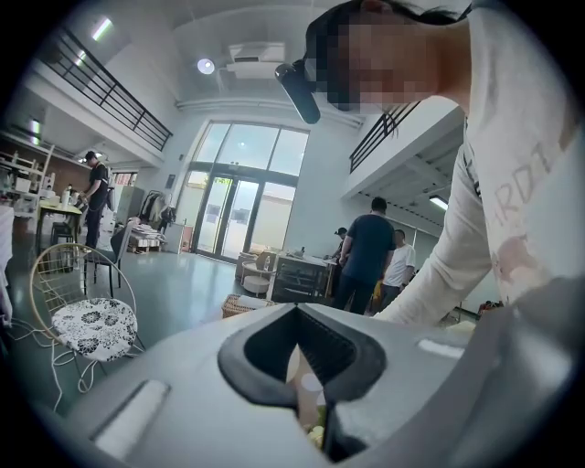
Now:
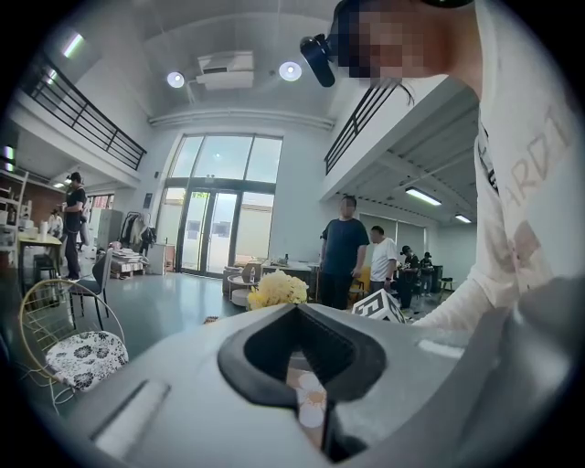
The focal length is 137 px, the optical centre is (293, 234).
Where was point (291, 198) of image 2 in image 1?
[312, 193]
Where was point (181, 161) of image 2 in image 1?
[206, 146]
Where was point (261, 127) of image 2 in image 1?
[289, 119]
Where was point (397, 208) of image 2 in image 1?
[417, 216]
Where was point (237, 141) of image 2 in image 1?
[263, 131]
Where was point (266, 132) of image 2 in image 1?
[293, 124]
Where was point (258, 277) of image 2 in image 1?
[272, 266]
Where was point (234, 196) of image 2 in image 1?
[256, 185]
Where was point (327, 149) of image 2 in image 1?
[354, 147]
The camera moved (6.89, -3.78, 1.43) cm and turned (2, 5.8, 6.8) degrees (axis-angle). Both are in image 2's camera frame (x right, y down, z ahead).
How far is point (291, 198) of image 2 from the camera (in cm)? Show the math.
Match in image 1: (312, 193)
Lens distortion: small
With the camera's turn undone = (312, 193) rotated by (-2, -5.8, -6.8) degrees = (293, 197)
Shift in x = 293 − 291 = 2 px, too small to triangulate
Estimated depth ≈ 340.2 cm
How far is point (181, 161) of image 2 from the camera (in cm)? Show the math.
Match in image 1: (206, 146)
Lens distortion: too large to triangulate
Estimated depth ≈ 332.2 cm
